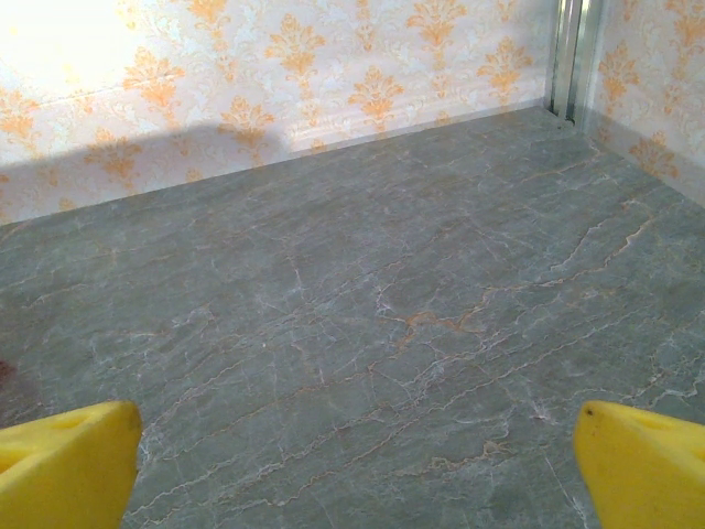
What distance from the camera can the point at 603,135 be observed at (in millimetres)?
452

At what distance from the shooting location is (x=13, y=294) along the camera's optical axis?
33.5 cm

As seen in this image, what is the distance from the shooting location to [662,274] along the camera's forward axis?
0.24 metres

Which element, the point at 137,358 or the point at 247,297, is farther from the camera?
the point at 247,297

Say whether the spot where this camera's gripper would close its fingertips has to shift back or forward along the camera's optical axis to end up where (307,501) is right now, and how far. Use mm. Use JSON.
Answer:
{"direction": "forward", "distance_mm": 82}

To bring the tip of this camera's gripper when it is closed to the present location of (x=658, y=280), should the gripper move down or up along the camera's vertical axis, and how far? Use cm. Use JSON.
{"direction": "up", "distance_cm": 2.4}

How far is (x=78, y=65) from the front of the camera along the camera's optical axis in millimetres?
397

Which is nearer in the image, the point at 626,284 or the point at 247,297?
the point at 626,284

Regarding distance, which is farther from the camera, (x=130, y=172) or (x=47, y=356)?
(x=130, y=172)

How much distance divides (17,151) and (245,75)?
24.5 cm

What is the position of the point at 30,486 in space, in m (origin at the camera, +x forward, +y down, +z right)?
(0.064, 0.034, -0.049)

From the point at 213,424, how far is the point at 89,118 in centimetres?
36.5

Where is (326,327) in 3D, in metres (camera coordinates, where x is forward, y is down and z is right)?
(0.251, 0.039, -0.018)

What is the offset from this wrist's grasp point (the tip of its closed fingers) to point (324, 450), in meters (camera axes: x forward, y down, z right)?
(0.099, 0.050, -0.015)

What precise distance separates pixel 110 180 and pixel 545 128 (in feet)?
1.49

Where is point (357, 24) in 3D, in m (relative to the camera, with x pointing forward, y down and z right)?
(0.416, -0.230, 0.000)

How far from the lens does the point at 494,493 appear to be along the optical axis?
167 mm

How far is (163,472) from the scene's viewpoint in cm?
19.6

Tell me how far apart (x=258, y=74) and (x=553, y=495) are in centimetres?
42.0

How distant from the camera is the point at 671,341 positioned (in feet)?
0.68

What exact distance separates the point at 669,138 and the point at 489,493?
1.168 ft

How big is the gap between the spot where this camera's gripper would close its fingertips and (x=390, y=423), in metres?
0.11

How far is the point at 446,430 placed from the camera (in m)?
0.19

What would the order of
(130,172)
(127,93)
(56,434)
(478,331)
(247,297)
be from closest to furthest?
(56,434)
(478,331)
(247,297)
(127,93)
(130,172)

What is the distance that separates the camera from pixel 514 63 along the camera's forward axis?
1.522ft

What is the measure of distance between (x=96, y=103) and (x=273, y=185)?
7.67 inches

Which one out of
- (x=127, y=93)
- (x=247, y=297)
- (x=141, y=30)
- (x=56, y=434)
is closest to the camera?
(x=56, y=434)
